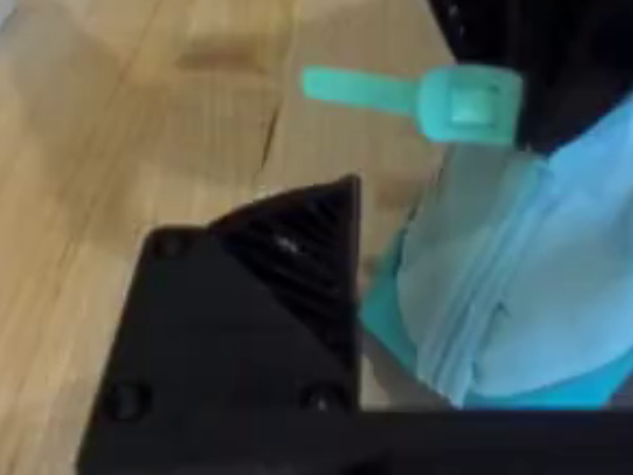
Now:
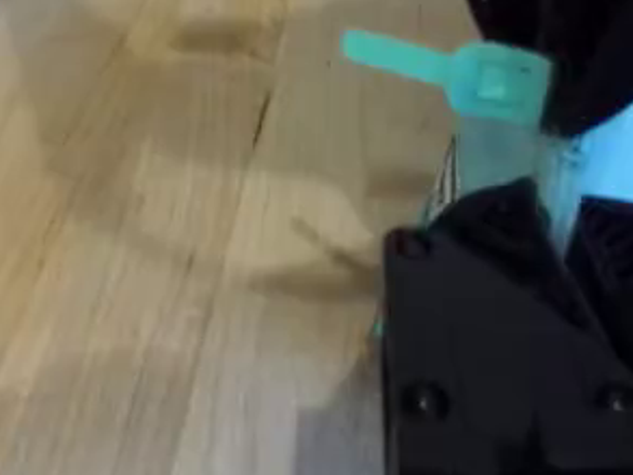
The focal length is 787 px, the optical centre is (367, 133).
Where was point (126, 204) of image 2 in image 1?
[139, 225]
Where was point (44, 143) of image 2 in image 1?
[57, 168]
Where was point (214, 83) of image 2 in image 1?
[222, 100]
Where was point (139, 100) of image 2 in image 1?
[148, 121]
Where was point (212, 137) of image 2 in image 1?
[222, 155]
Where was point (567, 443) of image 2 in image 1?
on the gripper
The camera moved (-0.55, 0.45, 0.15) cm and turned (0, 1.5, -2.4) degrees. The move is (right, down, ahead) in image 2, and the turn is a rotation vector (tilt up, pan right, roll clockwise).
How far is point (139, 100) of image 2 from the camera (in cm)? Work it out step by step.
In image 1: (148, 121)
Lens distortion: small
With the camera's turn undone = (148, 121) rotated by (0, -1.5, 2.4) degrees = (126, 111)
Disparity in x = 126 - 139 = -13 px
Pixels from centre = 126 - 367 = -241 px
Depth = (focal length × move right - pixels from centre × move ahead) / disparity = (787 × (-0.55) - (-241) × 0.15) / (-13) = (-432.85 - (-36.15)) / (-13) = -396.7 / (-13) = 30.5 cm
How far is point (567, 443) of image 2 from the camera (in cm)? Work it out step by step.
In image 1: it moves with the camera, so can't triangulate
Estimated depth ≈ 10.1 cm
